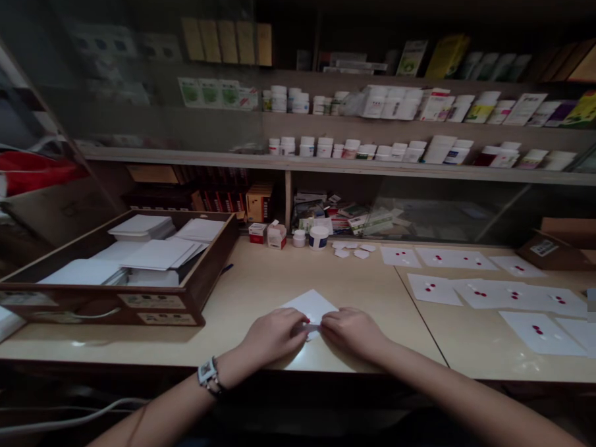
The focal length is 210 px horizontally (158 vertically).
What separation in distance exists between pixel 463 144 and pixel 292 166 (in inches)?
15.92

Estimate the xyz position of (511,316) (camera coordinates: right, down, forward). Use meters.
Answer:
(0.458, 0.265, 0.432)

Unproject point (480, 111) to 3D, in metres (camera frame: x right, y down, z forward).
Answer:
(0.428, -0.349, 0.483)

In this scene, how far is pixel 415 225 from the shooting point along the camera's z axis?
0.732 meters

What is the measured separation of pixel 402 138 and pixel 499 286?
1.785 ft

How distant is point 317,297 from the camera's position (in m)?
0.453

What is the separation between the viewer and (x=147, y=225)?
548 millimetres

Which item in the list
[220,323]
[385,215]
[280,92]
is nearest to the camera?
[220,323]

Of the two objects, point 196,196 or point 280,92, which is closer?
point 280,92

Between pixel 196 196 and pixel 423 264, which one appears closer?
pixel 423 264

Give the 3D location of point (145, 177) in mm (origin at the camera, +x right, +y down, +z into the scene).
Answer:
(-464, -184, 649)

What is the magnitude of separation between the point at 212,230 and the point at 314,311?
35.8 cm

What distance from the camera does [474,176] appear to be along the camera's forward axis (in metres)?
0.494

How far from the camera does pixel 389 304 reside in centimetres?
44.3

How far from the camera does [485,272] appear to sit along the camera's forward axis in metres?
0.556

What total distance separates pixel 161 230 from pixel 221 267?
232mm

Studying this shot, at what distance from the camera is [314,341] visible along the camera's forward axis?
0.370 meters

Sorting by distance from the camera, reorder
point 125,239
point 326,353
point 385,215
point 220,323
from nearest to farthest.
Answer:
point 326,353, point 220,323, point 125,239, point 385,215

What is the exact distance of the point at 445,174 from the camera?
49.8cm

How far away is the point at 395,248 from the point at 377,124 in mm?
449

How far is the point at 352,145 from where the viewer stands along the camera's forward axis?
0.497m

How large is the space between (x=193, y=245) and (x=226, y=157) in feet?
0.940

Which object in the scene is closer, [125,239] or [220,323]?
[220,323]
